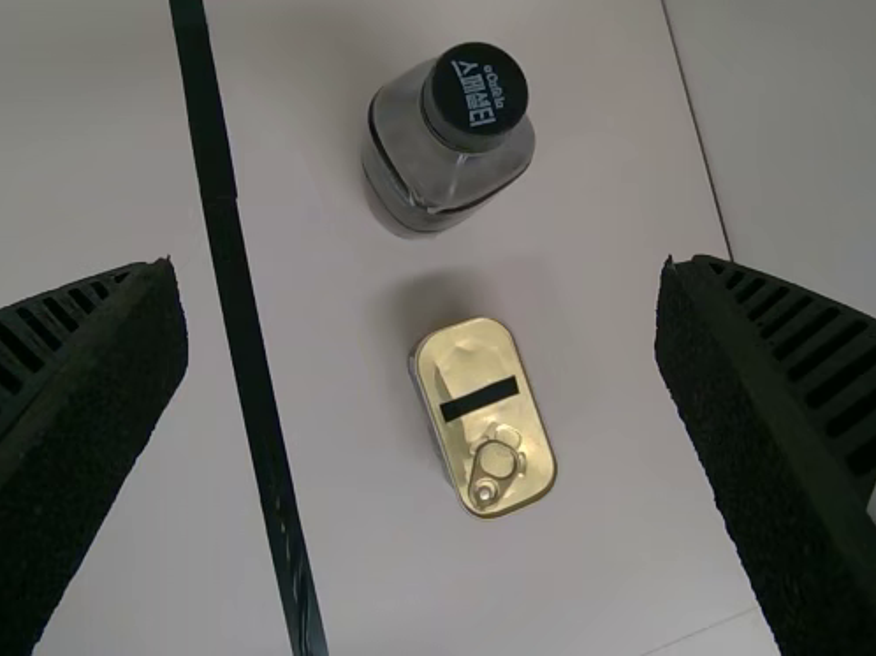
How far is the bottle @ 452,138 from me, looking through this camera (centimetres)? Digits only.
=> 26.3
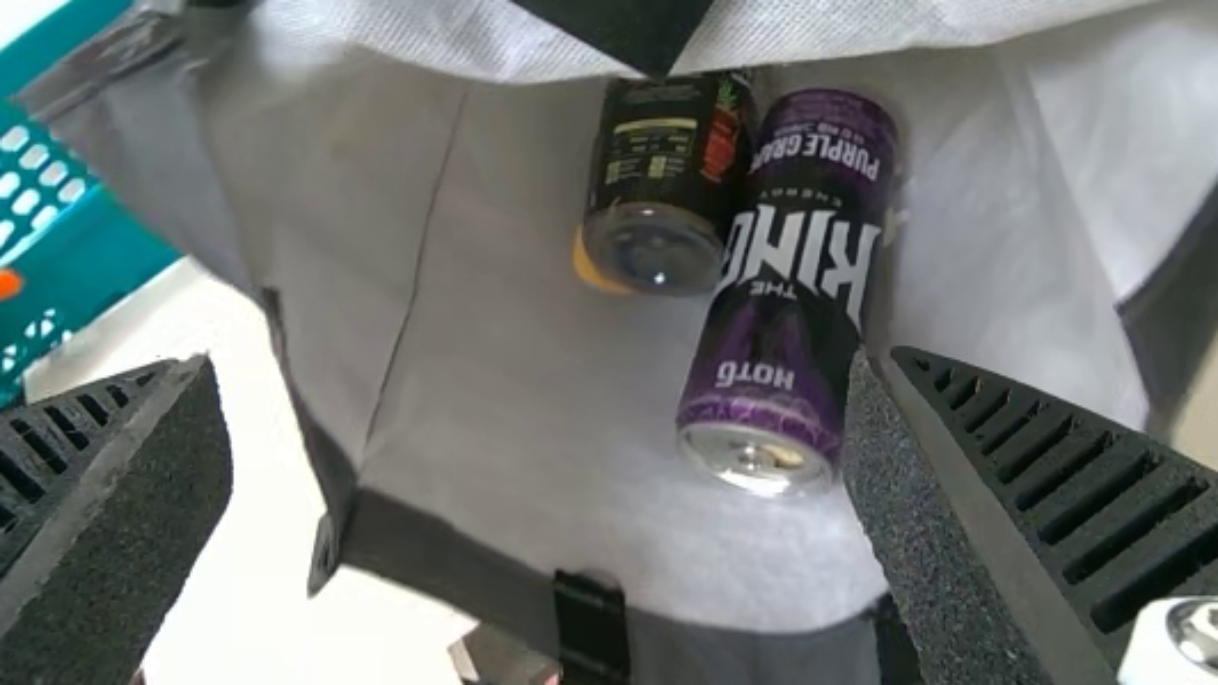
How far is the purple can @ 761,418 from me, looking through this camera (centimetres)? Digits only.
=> 28.1
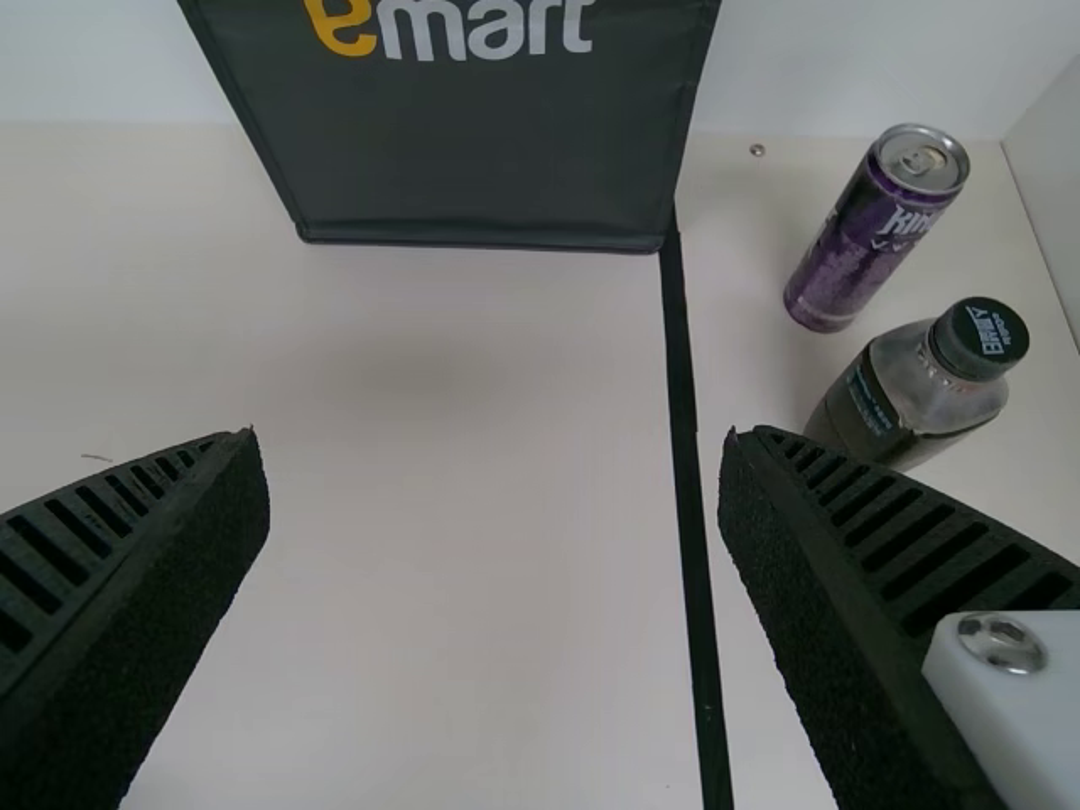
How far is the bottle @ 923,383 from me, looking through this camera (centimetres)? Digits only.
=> 33.8
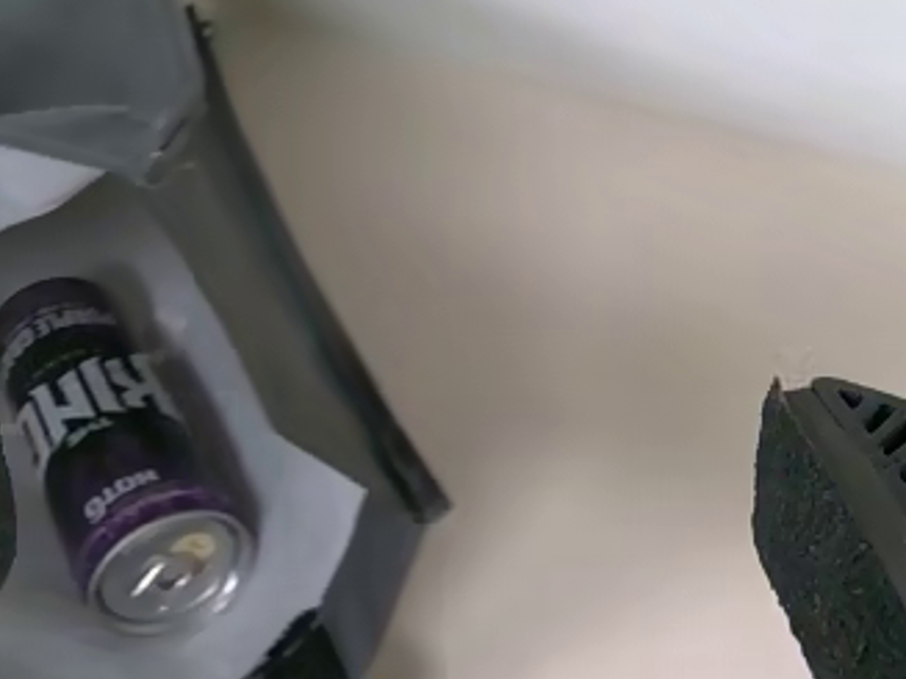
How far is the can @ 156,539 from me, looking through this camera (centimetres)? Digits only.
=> 34.6
